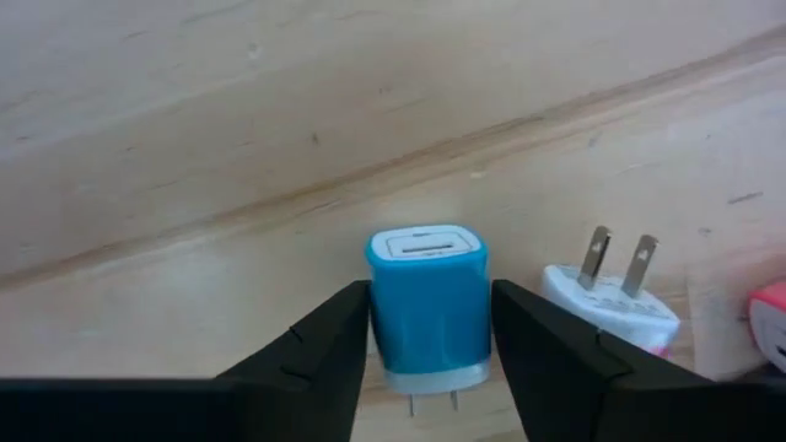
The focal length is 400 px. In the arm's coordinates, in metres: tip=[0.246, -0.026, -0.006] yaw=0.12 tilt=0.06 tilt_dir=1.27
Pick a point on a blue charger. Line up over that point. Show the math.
Blue charger: pixel (429, 296)
Spot straight below the gripper: (433, 294)
Offset right in the picture ≈ -0.003 m
Offset up in the picture ≈ 0.008 m
Picture right, in the arm's axes = (cos(yaw), sin(yaw)) = (cos(0.12), sin(0.12)) = (0.993, 0.120)
Picture up, in the arm's axes = (-sin(yaw), cos(yaw)) = (-0.120, 0.993)
Move = offset right × picture right + offset up × picture up = -0.003 × (0.993, 0.120) + 0.008 × (-0.120, 0.993) = (-0.004, 0.008) m
Target = tip + move = (0.246, -0.026) + (-0.004, 0.008) = (0.242, -0.018) m
Length of the move = √((-0.004)² + 0.008²) = 0.009 m
Lined up already (within 0.02 m)? 0.009 < 0.02, so yes
